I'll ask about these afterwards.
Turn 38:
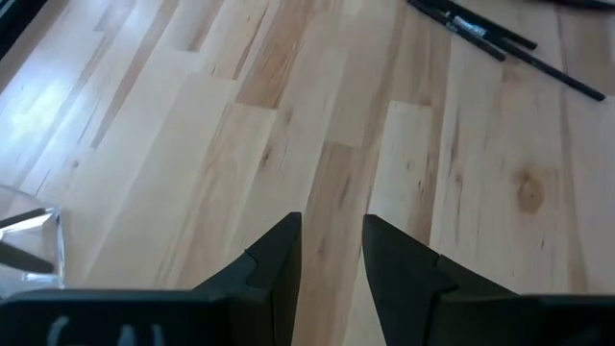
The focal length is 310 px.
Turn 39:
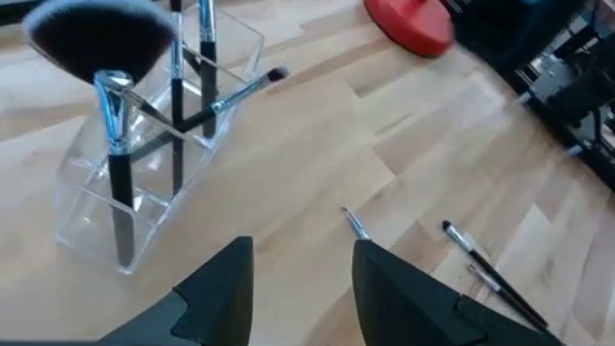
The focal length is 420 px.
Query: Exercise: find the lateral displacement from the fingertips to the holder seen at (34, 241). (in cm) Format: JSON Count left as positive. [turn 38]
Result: {"left_cm": 20.5}
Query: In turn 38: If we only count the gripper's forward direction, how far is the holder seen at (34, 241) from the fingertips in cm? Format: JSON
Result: {"value_cm": 9.1}
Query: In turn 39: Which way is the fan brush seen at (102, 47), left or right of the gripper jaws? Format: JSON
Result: {"value": "left"}
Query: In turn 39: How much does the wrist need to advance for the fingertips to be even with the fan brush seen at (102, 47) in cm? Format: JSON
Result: {"value_cm": 11.6}
